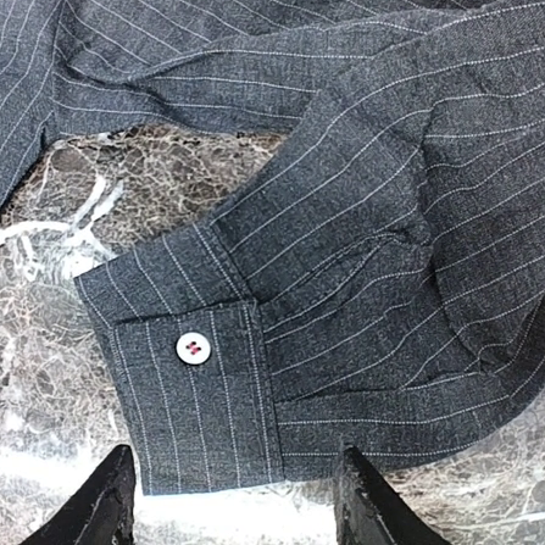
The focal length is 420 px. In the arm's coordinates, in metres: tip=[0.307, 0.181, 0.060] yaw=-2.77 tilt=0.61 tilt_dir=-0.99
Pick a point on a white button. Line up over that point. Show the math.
White button: pixel (193, 348)
Where the gripper would land: (252, 423)
Error right in the picture ≈ -0.019 m
Error up in the picture ≈ 0.027 m
Picture right, in the arm's axes = (cos(yaw), sin(yaw)) = (cos(-2.77), sin(-2.77)) = (-0.932, -0.363)
Picture up, in the arm's axes = (-sin(yaw), cos(yaw)) = (0.363, -0.932)
Move = error right * picture right + error up * picture up = -0.019 * (-0.932, -0.363) + 0.027 * (0.363, -0.932) = (0.028, -0.018) m
New position = tip + move = (0.307, 0.181) + (0.028, -0.018) = (0.335, 0.163) m
Length of the move = sqrt(0.028^2 + (-0.018)^2) = 0.033 m
Lined up to begin with (within 0.02 m)? 0.033 >= 0.02, so no
